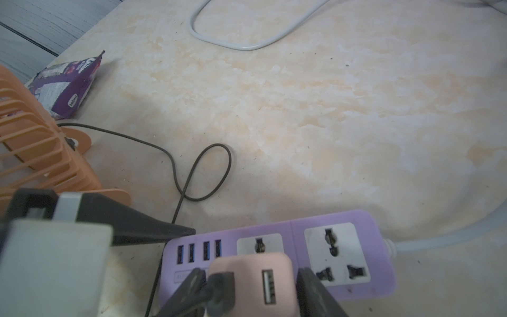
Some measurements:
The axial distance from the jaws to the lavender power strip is 0.010 m.
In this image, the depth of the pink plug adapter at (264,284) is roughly 0.080 m.
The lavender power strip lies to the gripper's right.
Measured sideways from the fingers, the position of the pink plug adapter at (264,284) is 0.006 m to the right.
